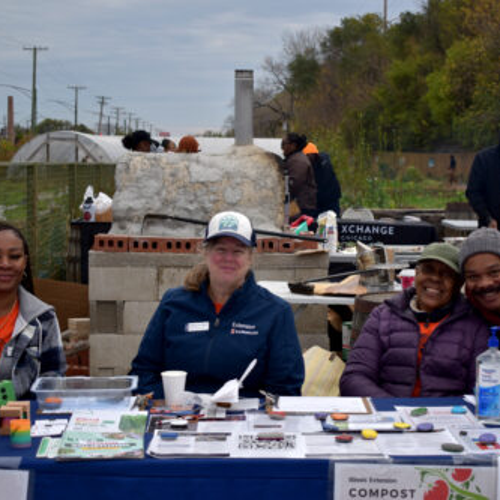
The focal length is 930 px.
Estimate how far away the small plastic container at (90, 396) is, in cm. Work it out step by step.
Endpoints: (31, 390), (136, 388)
Actual size ≈ 37.0 cm
Size in the image = √((136 − 31)² + (390 − 388)²) = 105 px
Depth = focal length × actual size / size in the image = 930 × 37.0 / 105 = 327.7 cm
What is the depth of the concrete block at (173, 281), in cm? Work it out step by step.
Endpoints: (158, 270), (190, 270)
Actual size ≈ 21.9 cm
Size in the image = 190 − 158 = 32 px
Depth = focal length × actual size / size in the image = 930 × 21.9 / 32 = 636.5 cm
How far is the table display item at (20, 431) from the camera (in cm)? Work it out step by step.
Endpoints: (20, 418), (20, 448)
Actual size ≈ 9.0 cm
Size in the image = 448 − 418 = 30 px
Depth = focal length × actual size / size in the image = 930 × 9.0 / 30 = 279.0 cm
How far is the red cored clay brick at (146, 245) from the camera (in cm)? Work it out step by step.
Endpoints: (128, 244), (164, 245)
Actual size ≈ 24.2 cm
Size in the image = √((164 − 128)² + (245 − 244)²) = 36 px
Depth = focal length × actual size / size in the image = 930 × 24.2 / 36 = 625.2 cm
